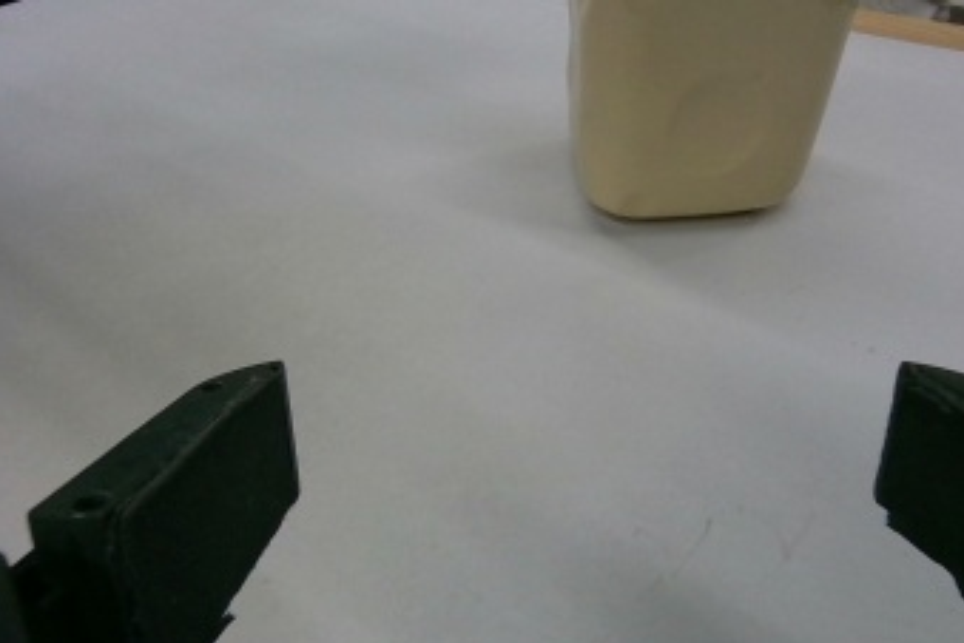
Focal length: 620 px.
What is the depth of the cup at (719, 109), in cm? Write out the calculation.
Physical size ≈ 8.2 cm
Opposite edges: (570, 109), (823, 109)
Size in the image = 823 − 570 = 253 px
Depth = focal length × physical size / size in the image = 620 × 8.2 / 253 = 20.1 cm
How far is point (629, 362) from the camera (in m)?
0.186
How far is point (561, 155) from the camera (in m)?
0.270
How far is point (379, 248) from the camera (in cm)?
23.2
